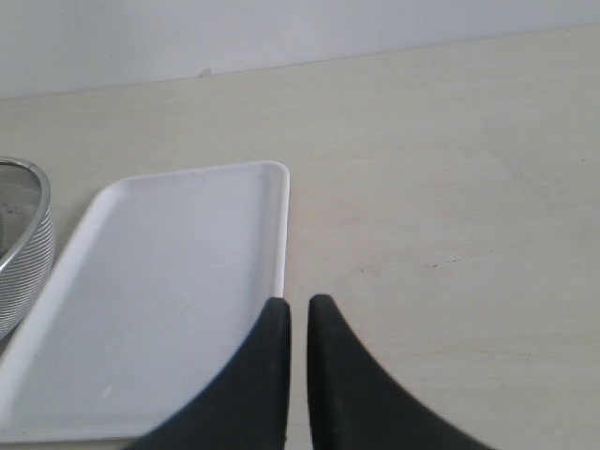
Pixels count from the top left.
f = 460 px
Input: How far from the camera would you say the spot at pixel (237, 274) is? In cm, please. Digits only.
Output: 36.6
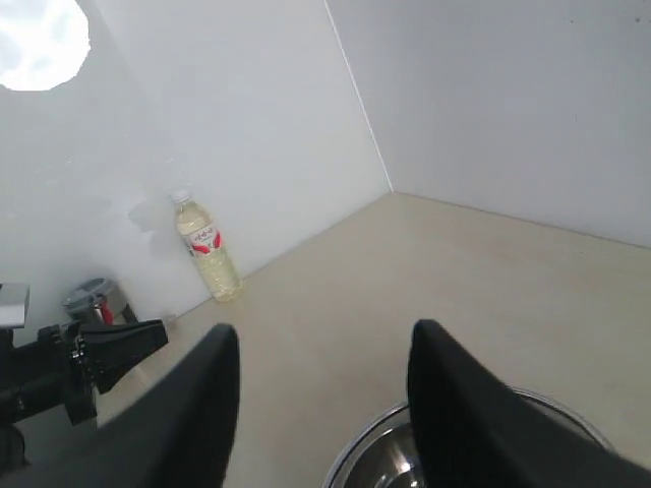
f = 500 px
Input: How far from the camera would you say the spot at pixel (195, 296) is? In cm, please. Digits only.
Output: 96.4
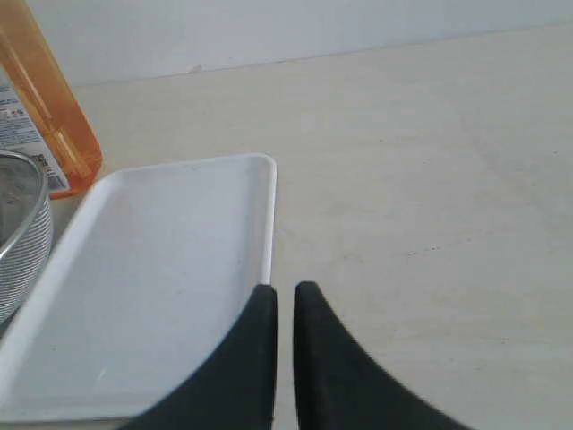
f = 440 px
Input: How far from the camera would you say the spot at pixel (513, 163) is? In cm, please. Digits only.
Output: 39.9
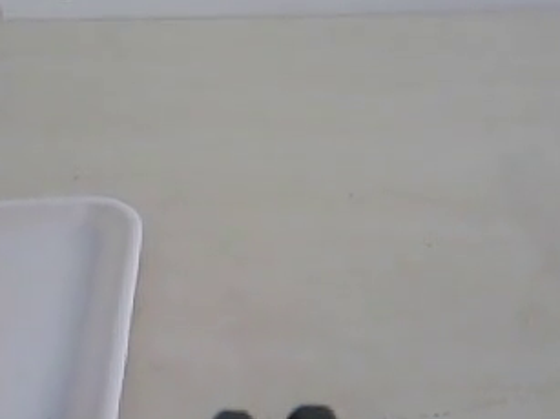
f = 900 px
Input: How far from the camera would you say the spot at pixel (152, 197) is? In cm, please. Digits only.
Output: 47.8
